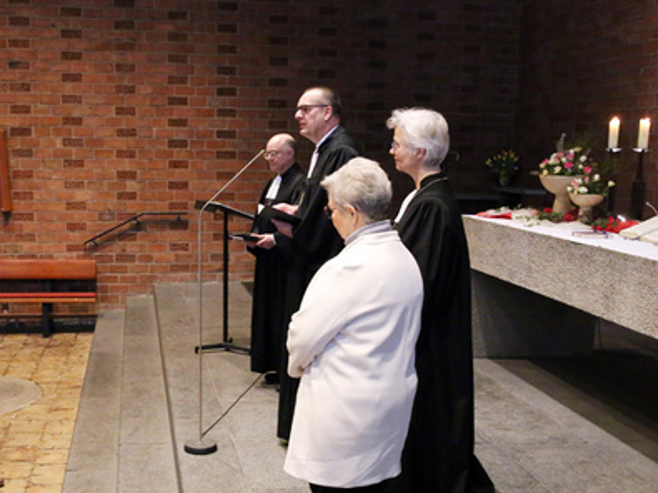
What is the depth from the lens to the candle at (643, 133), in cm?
456.1
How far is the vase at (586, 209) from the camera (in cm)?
465.8
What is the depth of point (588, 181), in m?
4.660
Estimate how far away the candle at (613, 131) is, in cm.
466.0
